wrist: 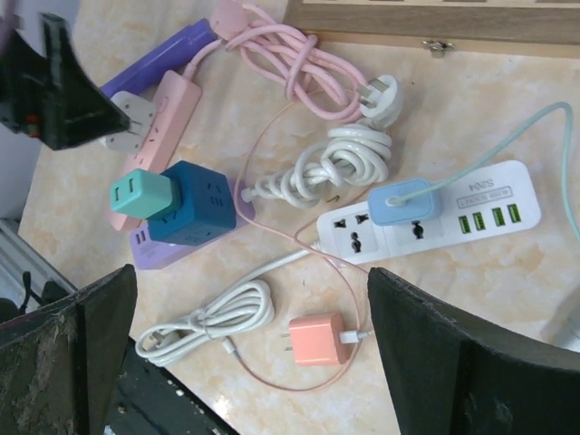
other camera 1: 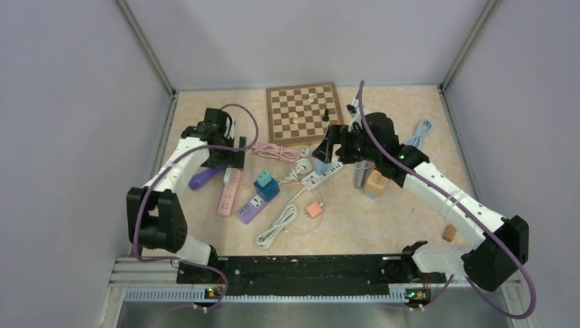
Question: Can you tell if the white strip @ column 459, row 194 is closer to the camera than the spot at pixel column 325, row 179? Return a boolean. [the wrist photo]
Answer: True

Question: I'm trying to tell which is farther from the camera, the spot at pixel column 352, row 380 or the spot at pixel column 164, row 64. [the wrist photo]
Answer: The spot at pixel column 164, row 64.

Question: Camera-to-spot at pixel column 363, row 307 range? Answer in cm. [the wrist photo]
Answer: Roughly 35.1 cm.

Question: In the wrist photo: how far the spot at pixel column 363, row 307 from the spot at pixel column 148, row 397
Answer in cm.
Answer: Roughly 29.7 cm.

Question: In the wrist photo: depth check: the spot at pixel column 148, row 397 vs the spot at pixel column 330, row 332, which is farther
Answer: The spot at pixel column 148, row 397.

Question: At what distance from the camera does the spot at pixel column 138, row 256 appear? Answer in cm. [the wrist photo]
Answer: Roughly 44.5 cm.

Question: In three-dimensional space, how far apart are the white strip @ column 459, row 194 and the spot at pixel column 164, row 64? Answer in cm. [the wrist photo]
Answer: Roughly 35.3 cm.

